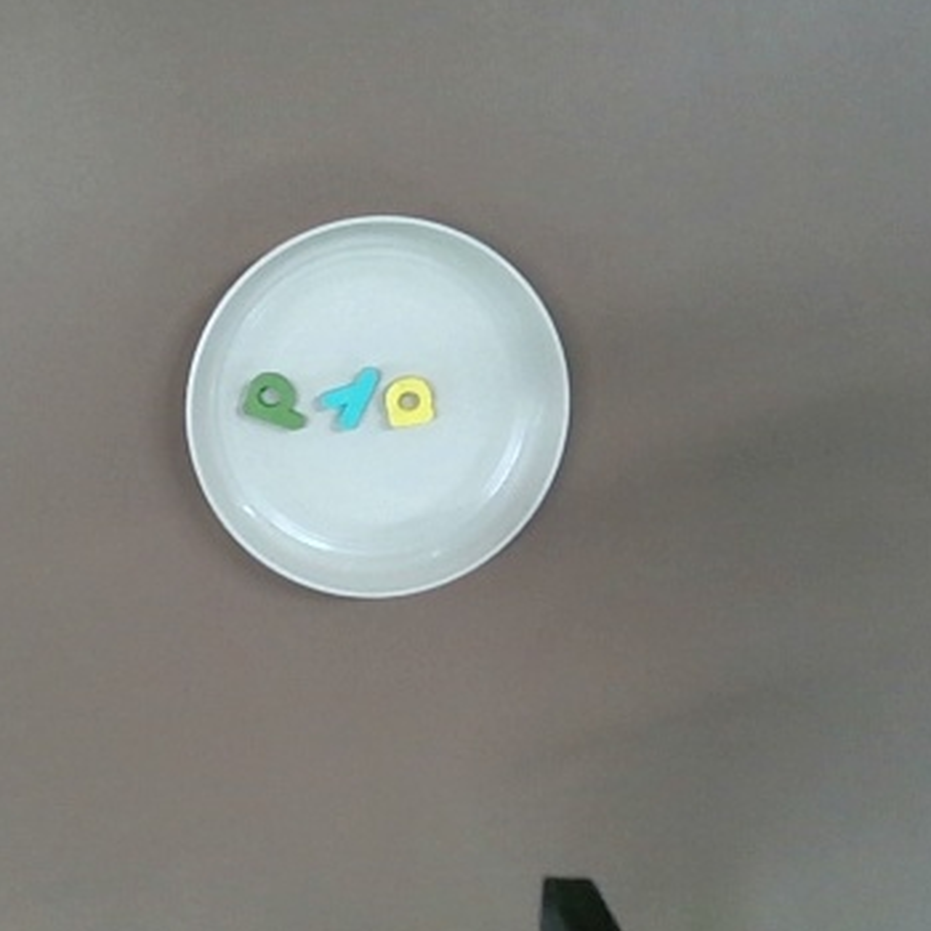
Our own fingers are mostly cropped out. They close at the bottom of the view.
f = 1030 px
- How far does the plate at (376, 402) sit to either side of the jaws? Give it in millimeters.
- Approximately 47 mm right.
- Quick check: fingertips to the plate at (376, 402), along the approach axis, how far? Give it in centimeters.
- 39.4 cm more.
